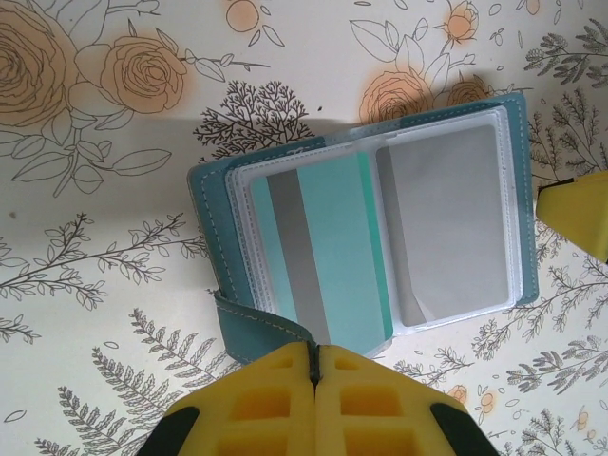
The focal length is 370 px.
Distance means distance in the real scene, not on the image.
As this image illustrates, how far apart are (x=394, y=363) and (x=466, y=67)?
0.498 feet

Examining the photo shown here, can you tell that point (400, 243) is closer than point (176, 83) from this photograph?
No

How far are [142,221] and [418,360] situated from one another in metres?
0.152

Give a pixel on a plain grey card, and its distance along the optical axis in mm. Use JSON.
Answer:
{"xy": [446, 228], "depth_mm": 160}

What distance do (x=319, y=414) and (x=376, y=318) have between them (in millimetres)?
102

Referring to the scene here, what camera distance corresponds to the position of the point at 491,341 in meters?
0.214

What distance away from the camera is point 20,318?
128 mm

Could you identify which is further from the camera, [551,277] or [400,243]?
[551,277]

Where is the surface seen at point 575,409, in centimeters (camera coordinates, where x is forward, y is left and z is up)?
(25.4, -18.6, -12.6)

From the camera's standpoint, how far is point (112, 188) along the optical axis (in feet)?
0.433

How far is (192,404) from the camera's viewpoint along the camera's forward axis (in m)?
0.064

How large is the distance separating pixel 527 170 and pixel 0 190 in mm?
206

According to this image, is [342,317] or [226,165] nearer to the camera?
[226,165]

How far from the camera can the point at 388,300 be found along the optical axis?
0.161 m

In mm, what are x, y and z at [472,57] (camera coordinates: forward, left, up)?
(179, -81, 84)

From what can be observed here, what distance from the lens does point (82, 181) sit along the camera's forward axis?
128 mm

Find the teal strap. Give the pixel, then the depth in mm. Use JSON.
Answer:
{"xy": [252, 323], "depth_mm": 118}

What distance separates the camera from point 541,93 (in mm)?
199

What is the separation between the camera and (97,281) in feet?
0.443
